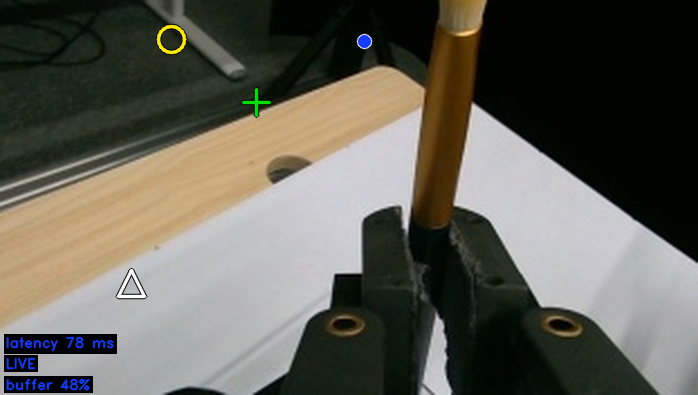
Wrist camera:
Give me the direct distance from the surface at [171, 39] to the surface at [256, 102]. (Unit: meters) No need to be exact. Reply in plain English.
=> distance from the surface at [171, 39] to the surface at [256, 102] is roughly 0.4 meters
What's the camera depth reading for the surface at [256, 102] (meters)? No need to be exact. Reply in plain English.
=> The distance from the camera to the surface at [256, 102] is 1.6 meters.
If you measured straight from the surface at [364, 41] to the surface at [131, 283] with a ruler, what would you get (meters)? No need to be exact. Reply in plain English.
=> The distance from the surface at [364, 41] to the surface at [131, 283] is 1.4 meters.
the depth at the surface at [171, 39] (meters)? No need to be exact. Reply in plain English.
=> The z-distance from the camera to the surface at [171, 39] is 1.7 meters.
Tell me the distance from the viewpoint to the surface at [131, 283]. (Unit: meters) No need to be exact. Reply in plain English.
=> The distance from the camera to the surface at [131, 283] is 0.3 meters.
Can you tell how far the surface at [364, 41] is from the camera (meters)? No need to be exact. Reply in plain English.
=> The surface at [364, 41] appears at a camera distance of 1.6 meters.
